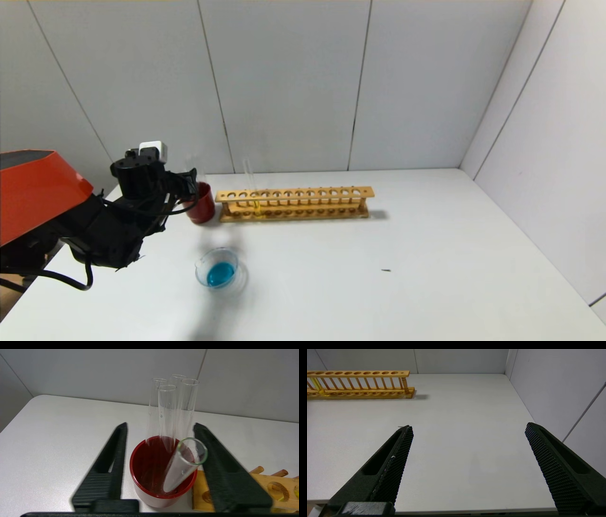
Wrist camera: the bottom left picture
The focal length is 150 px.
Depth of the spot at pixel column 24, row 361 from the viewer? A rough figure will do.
It's about 0.32 meters away.
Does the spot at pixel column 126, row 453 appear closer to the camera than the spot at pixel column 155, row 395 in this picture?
Yes.
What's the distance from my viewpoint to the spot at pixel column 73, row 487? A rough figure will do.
Maybe 0.25 meters.
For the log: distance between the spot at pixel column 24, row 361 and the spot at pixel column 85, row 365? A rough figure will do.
Looks like 0.14 meters.
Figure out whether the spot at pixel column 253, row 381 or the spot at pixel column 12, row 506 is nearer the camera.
The spot at pixel column 12, row 506 is closer.
